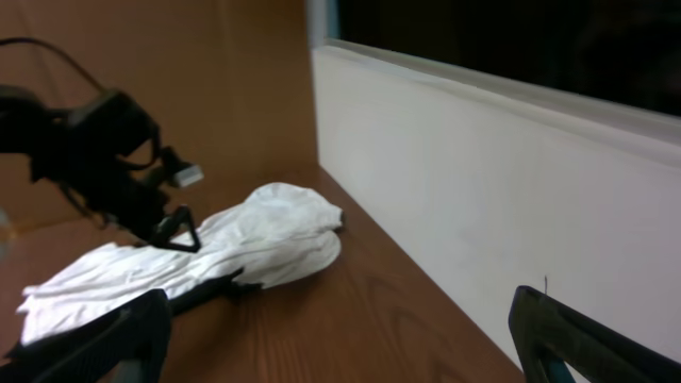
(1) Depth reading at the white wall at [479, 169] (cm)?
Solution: 48.4 centimetres.
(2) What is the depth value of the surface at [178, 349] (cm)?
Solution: 54.8 centimetres.
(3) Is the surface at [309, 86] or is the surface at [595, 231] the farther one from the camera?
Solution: The surface at [309, 86].
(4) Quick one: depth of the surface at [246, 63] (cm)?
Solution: 91.8 centimetres.
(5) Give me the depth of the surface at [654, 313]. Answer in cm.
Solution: 32.3 centimetres.
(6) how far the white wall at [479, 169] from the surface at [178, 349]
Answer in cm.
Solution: 53.9 centimetres.
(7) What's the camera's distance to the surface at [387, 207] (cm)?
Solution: 75.9 centimetres.
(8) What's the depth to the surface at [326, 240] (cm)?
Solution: 74.7 centimetres.
